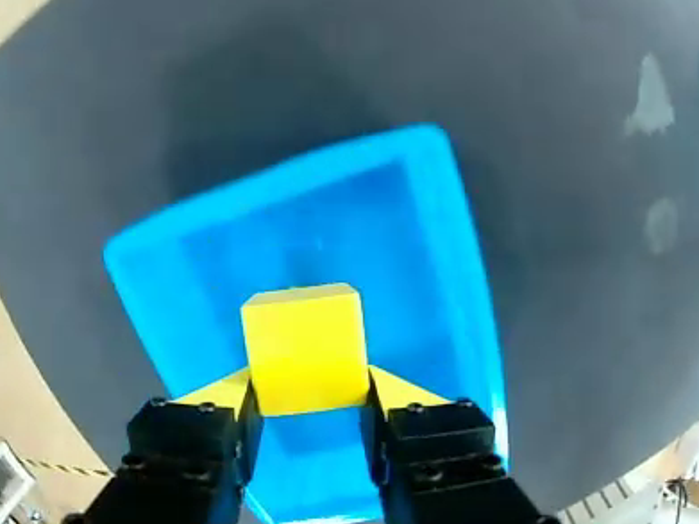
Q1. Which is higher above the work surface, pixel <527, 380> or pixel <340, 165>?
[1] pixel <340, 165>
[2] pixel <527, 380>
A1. [1] pixel <340, 165>

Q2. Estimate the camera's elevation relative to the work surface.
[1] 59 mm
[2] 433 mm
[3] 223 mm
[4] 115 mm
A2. [3] 223 mm

